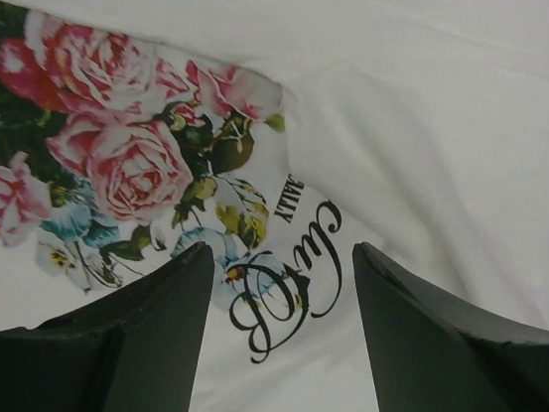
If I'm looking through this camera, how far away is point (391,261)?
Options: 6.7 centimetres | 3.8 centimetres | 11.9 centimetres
11.9 centimetres
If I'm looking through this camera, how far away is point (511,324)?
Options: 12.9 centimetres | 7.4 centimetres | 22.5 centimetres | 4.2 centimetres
7.4 centimetres
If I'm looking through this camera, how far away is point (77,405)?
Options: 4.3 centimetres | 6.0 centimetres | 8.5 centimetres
6.0 centimetres
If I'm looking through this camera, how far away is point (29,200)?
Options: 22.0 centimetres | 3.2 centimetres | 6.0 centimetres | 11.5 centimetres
22.0 centimetres
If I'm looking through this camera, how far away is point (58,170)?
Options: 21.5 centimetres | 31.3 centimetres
21.5 centimetres
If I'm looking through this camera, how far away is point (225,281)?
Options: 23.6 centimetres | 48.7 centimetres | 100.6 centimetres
23.6 centimetres
